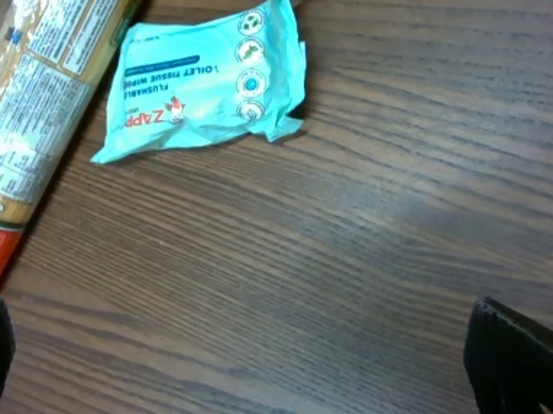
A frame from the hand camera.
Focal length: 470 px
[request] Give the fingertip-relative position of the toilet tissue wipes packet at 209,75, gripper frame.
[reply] 1.4 centimeters left, then 0.9 centimeters up, then 15.2 centimeters forward
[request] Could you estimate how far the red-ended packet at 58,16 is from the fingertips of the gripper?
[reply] 22.0 centimeters
